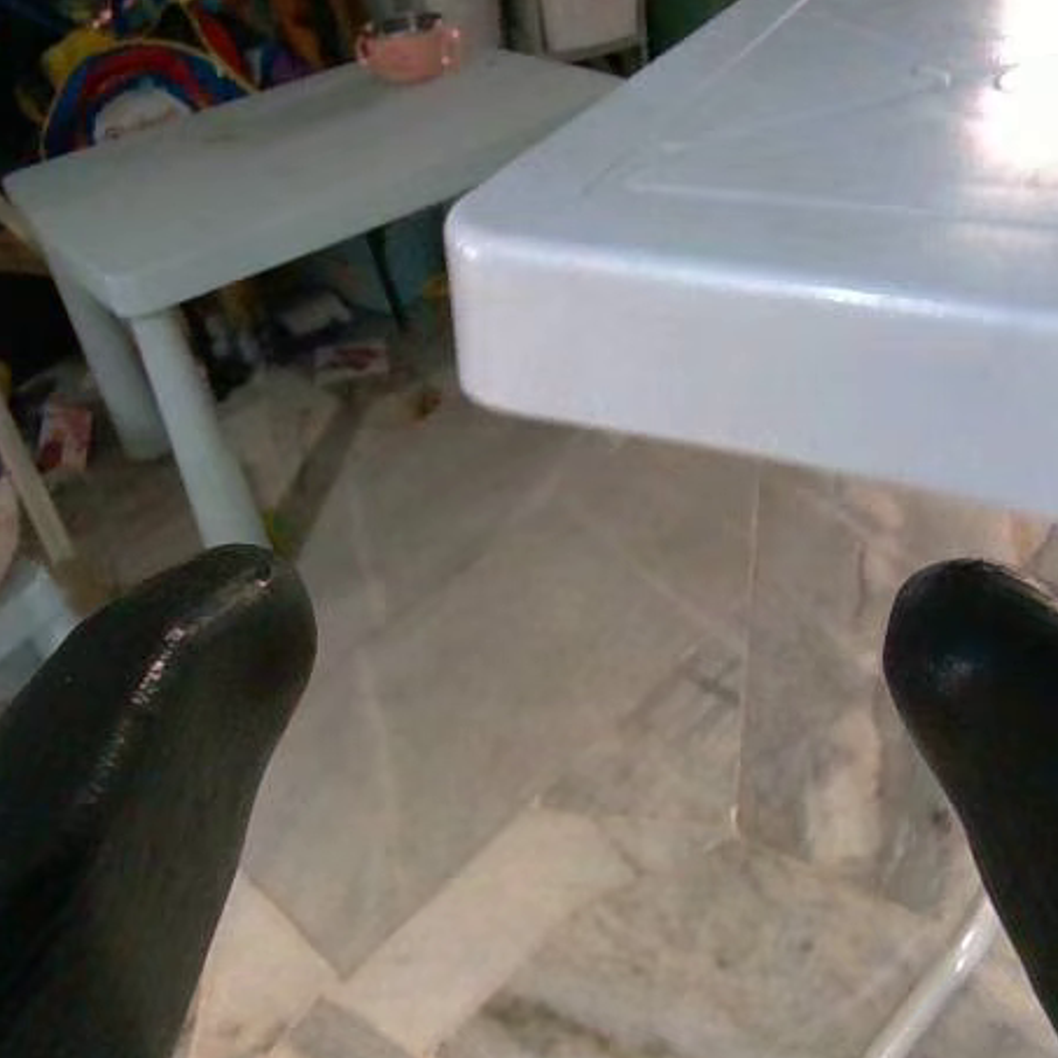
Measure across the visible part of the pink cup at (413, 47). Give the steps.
True size ≈ 15.2 cm
Opposite edges: (356, 47), (458, 47)
Size in the image = 458 − 356 = 102 px
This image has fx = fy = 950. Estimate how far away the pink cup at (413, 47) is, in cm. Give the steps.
Distance = focal length × true size ÷ size in the image = 950 × 15.2 ÷ 102 = 141.6 cm
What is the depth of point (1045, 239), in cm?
17.7
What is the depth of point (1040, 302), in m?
0.16
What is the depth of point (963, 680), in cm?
8.8
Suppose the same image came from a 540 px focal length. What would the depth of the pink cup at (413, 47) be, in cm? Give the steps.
Distance = focal length × true size ÷ size in the image = 540 × 15.2 ÷ 102 = 80.5 cm
